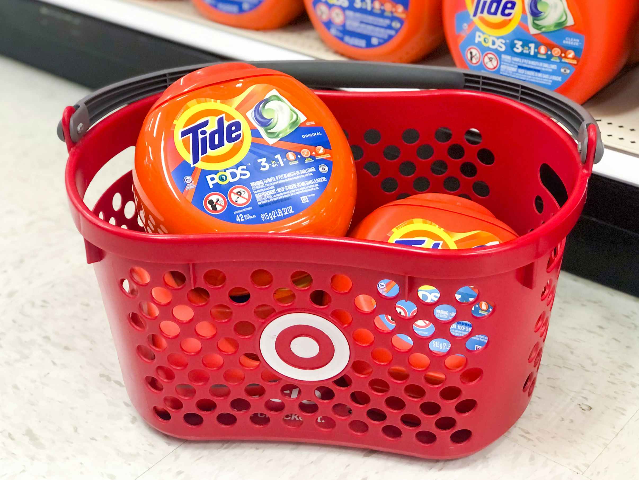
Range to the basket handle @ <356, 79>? ~41.1 in
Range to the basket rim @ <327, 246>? ~32.5 in
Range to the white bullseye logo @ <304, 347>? ~35.2 in
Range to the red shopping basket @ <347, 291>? ~33.8 in
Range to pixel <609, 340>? ~43.1 in
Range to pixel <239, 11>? ~54.1 in
